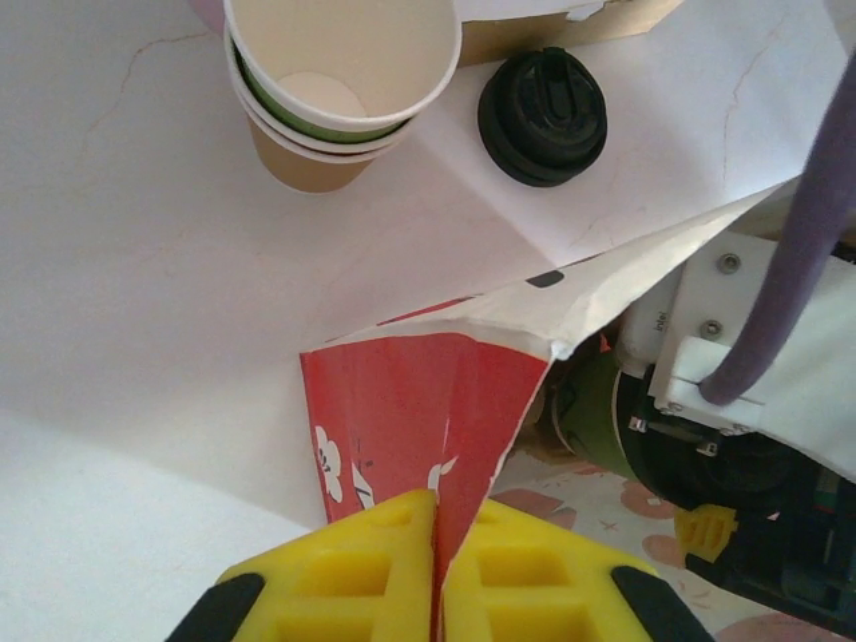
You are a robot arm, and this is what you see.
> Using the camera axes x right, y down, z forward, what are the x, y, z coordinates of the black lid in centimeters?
(7.3, -13.7, 33.4)
